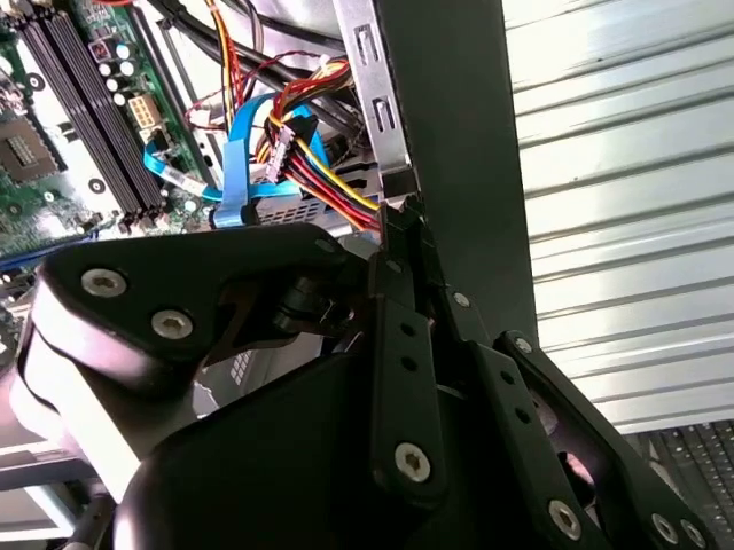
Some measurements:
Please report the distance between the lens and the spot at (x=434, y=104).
approx. 0.152 meters
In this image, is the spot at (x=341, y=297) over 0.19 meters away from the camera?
no
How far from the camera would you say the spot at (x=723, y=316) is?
approx. 0.400 meters
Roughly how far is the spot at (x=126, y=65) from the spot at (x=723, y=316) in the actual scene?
approx. 0.514 meters
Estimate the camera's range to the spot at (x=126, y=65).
approx. 0.287 meters
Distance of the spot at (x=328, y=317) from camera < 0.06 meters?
no
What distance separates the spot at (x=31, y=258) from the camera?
approx. 0.365 meters
